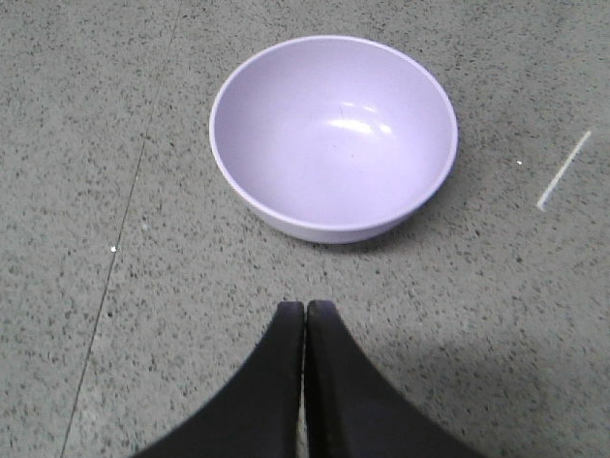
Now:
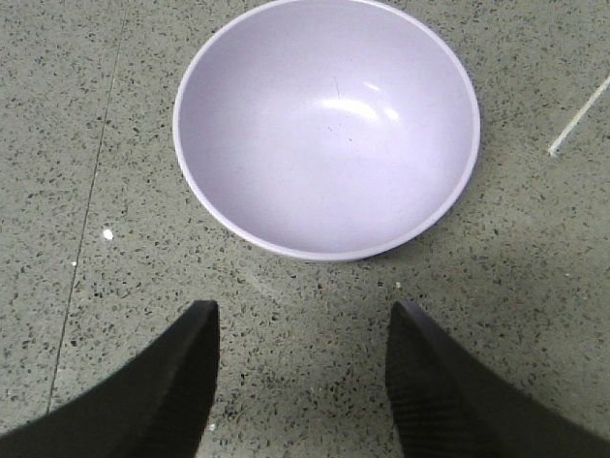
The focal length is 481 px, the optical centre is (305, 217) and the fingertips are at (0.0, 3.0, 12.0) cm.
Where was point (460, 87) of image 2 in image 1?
[443, 111]
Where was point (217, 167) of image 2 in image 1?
[242, 166]
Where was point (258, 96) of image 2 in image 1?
[276, 116]
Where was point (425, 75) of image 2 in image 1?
[415, 102]
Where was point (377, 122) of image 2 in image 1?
[374, 141]
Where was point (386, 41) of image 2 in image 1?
[384, 75]
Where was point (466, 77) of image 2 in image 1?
[449, 105]
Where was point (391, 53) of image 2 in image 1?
[388, 85]
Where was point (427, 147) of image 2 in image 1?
[415, 159]
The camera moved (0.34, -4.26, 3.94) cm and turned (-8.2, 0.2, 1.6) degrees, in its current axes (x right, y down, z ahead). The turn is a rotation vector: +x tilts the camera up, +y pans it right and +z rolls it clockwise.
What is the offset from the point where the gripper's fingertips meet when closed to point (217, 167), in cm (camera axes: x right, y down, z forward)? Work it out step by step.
Match in image 1: (242, 166)
Lens distortion: small
Without the rotation = (242, 166) rotated by (8.2, -0.2, -1.6) degrees = (236, 97)
Disparity in y = 97 - 167 = -70 px
Pixels from centre = 97 - 217 = -120 px
Depth = (focal length × move down - pixels from centre × move ahead) / disparity = (481 × (-4.26) - (-120) × 3.94) / (-70) = (-2049.06 - (-472.8)) / (-70) = -1576.26 / (-70) = 22.5 cm
Right of the camera = (x - centre x) × depth / focal length = (217 - 305) × 22.5 / 481 = -4.1 cm
Down from the camera = (y - centre y) × depth / focal length = (167 - 217) × 22.5 / 481 = -2.3 cm
Offset = (right, down, depth) - fingertips = (-4.1, -2.3, 22.5) - (0.0, 3.0, 12.0) = (-4.1, -5.3, 10.5) cm
Between the fingers? no
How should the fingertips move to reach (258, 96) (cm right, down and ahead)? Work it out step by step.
Match in image 1: (276, 116)
Lens distortion: small
Without the rotation = (276, 116) rotated by (8.2, -0.2, -1.6) degrees = (269, 42)
Disparity in y = 42 - 96 = -54 px
Pixels from centre = 42 - 217 = -175 px
Depth = (focal length × move down - pixels from centre × move ahead) / disparity = (481 × (-4.26) - (-175) × 3.94) / (-54) = (-2049.06 - (-689.5)) / (-54) = -1359.56 / (-54) = 25.2 cm
Right of the camera = (x - centre x) × depth / focal length = (258 - 305) × 25.2 / 481 = -2.5 cm
Down from the camera = (y - centre y) × depth / focal length = (96 - 217) × 25.2 / 481 = -6.3 cm
Offset = (right, down, depth) - fingertips = (-2.5, -6.3, 25.2) - (0.0, 3.0, 12.0) = (-2.5, -9.3, 13.2) cm
Between the fingers? no
